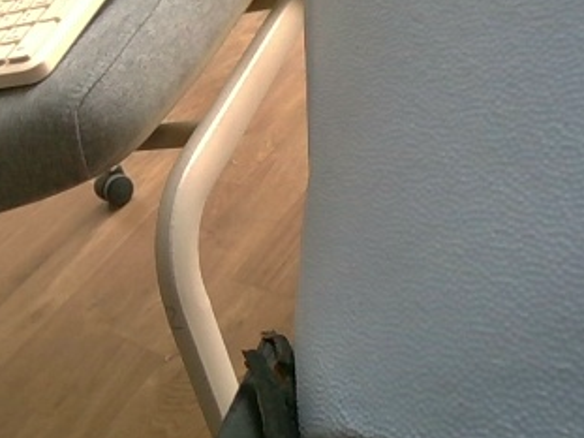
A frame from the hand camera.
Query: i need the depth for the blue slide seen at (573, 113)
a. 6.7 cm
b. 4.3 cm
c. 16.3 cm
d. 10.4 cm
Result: a
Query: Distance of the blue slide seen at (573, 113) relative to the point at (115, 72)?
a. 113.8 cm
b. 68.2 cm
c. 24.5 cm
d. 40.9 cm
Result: d
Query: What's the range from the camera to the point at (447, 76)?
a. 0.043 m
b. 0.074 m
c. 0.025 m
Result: b
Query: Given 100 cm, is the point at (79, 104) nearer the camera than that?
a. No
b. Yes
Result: b
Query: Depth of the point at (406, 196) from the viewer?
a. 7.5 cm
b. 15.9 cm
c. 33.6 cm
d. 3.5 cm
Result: a
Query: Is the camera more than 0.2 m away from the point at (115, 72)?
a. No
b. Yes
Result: b
